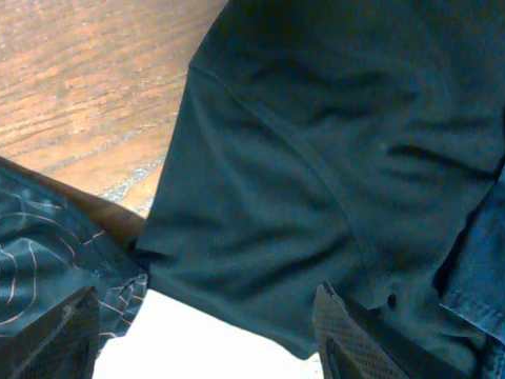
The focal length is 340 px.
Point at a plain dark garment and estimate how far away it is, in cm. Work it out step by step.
Location: (337, 153)
Edge pixels: (170, 149), (488, 189)
Apparent size = √((488 − 170)² + (189 − 149)²) = 321 px
Physical size ≈ 20.4 cm
Depth = focal length × physical size ÷ apparent size = 340 × 20.4 ÷ 321 = 21.6 cm
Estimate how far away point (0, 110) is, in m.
0.246
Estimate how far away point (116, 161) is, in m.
0.243
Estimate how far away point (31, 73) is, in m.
0.243
